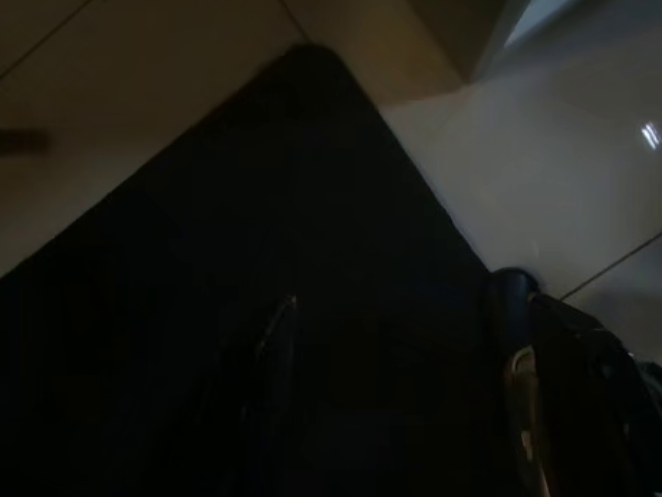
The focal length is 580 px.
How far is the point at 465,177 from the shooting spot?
61.3cm

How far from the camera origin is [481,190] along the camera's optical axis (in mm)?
611

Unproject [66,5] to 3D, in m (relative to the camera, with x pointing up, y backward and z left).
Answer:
(0.279, -0.688, 0.302)

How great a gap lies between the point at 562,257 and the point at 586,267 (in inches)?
1.12

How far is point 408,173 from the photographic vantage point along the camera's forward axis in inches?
24.26

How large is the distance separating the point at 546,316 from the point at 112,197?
2.243ft

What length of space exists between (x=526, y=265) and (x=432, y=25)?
0.878 ft

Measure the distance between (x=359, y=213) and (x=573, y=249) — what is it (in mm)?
235

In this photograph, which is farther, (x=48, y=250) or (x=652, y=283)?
(x=48, y=250)

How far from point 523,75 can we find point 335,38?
201mm

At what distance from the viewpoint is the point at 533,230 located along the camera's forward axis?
0.607 metres

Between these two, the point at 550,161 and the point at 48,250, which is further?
the point at 48,250

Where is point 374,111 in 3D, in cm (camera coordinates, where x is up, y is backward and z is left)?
(14.6, -61.6, -4.7)

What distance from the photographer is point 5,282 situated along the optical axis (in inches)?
30.53

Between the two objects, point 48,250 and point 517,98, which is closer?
point 517,98

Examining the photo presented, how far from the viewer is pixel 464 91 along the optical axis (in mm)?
598

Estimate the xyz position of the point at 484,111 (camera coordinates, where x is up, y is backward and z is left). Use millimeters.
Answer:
(144, -599, -162)

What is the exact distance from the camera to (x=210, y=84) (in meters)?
0.653

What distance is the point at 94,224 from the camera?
726 millimetres

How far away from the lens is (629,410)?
7.0cm

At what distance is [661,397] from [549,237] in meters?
0.567
